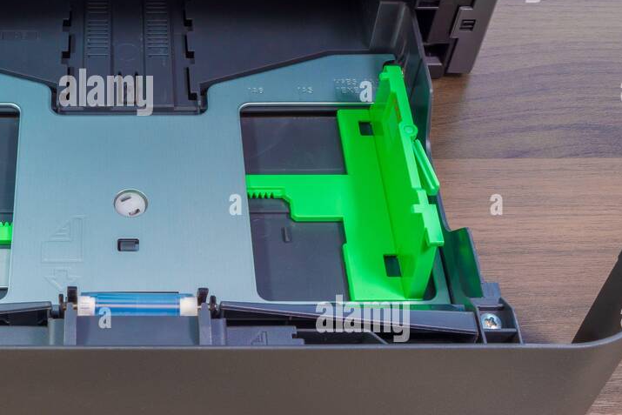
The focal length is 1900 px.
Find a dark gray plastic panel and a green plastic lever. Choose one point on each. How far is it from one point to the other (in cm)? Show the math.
Dark gray plastic panel: at (110, 391), depth ≈ 64.3 cm
Green plastic lever: at (372, 197), depth ≈ 73.4 cm
Offset in the image plane ≈ 11.9 cm
Depth offset = 73.4 − 64.3 = 9.1 cm
Straight-line distance = √(offset in the image plane² + depth offset²) = √(11.9² + 9.1²) = 15.0 cm
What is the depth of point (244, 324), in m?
0.668
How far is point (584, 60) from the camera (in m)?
0.805
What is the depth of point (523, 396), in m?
0.640
